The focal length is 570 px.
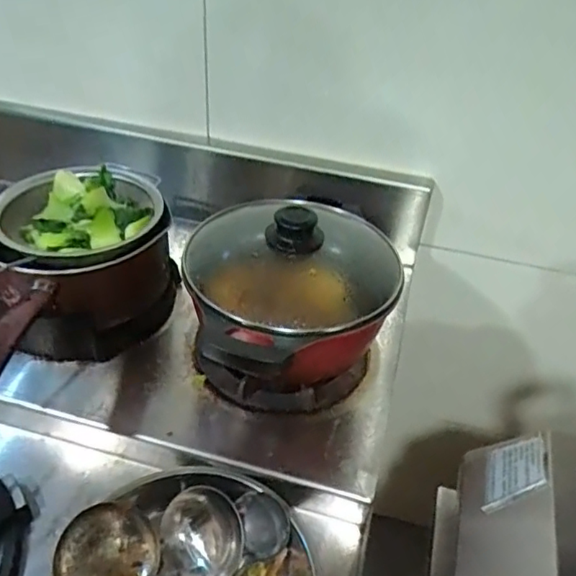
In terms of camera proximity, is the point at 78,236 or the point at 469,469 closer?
the point at 469,469

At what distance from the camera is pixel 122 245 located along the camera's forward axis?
68.0 centimetres

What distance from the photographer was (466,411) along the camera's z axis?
1017 millimetres

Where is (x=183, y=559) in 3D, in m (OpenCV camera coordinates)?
(-0.101, 0.263, 0.556)

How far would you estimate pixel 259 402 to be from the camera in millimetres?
670

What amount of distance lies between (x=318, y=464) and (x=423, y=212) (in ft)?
1.41

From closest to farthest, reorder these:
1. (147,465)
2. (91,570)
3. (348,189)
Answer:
(91,570), (147,465), (348,189)

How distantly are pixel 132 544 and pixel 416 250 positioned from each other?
1.887 feet

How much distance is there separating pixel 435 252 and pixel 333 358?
0.36 meters

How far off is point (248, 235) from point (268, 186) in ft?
0.80

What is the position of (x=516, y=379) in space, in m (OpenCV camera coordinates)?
(0.387, 0.155, 0.972)

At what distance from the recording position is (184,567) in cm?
55.3

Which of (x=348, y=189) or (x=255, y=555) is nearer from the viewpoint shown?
(x=255, y=555)

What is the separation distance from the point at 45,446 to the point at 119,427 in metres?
0.10

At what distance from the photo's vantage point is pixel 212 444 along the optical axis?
64.2cm

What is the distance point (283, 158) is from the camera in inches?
33.18

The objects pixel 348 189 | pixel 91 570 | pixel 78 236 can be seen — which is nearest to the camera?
pixel 91 570

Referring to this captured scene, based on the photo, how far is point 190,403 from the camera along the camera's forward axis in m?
0.67

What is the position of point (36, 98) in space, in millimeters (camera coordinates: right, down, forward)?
(-592, -446, 1349)

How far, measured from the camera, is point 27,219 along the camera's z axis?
29.65 inches

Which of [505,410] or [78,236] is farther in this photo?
[505,410]

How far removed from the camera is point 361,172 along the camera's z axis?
0.84 metres

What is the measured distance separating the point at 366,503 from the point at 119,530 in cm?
24.9
